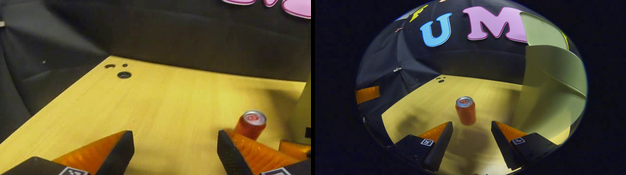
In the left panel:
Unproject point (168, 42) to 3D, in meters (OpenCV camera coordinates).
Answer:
(0.043, -0.182, 0.620)

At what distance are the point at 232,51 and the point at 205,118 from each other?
0.288m

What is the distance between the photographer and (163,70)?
71.5 cm

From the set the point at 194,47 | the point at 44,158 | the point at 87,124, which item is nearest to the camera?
the point at 44,158

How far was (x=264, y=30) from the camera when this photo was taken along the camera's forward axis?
47.4 cm

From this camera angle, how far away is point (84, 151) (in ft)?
0.409

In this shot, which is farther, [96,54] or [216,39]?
[96,54]

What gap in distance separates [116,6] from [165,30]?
0.659 ft

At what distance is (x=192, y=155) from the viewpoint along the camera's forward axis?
14.99 inches

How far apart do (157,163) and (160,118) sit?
0.513 ft

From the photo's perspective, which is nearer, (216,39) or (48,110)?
(48,110)

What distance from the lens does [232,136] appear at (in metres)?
0.145

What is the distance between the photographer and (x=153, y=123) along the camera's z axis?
0.471 metres

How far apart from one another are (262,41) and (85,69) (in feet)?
2.431

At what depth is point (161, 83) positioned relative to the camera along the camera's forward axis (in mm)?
641

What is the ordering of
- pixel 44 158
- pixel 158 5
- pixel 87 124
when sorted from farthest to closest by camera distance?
pixel 158 5
pixel 87 124
pixel 44 158

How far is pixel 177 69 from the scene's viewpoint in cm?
72.8

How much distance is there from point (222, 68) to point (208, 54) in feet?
0.300

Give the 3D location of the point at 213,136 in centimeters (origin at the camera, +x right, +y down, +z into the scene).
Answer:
(14.1, 14.7, 42.9)

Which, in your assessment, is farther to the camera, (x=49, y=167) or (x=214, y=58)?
(x=214, y=58)

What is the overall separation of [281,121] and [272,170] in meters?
0.488

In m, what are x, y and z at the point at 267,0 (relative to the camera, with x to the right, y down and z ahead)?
(0.337, -0.280, 0.398)

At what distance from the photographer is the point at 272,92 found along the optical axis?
0.581 metres
